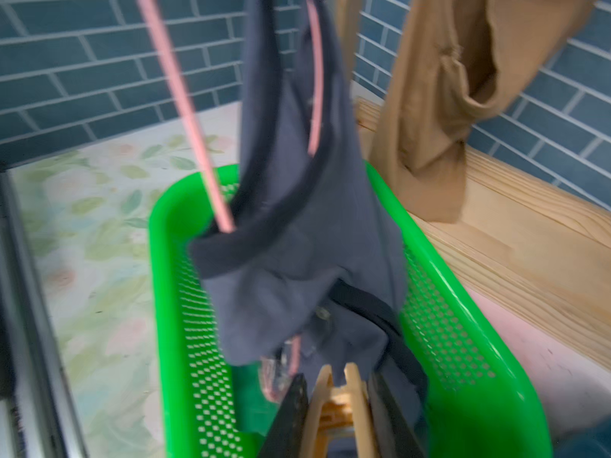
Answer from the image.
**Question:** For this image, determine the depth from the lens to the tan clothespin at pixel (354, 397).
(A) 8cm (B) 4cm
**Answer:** (A) 8cm

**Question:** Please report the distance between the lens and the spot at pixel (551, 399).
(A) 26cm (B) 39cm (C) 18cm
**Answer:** (A) 26cm

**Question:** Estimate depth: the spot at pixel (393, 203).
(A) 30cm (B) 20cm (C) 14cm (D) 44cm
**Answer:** (A) 30cm

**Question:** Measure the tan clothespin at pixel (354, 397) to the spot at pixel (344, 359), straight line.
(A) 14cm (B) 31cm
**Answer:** (A) 14cm

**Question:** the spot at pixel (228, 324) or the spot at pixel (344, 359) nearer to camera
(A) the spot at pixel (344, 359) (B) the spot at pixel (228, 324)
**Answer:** (B) the spot at pixel (228, 324)

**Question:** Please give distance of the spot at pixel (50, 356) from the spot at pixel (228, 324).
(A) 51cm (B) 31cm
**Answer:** (B) 31cm

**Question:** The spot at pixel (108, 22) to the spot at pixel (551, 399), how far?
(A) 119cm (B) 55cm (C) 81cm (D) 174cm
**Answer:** (C) 81cm

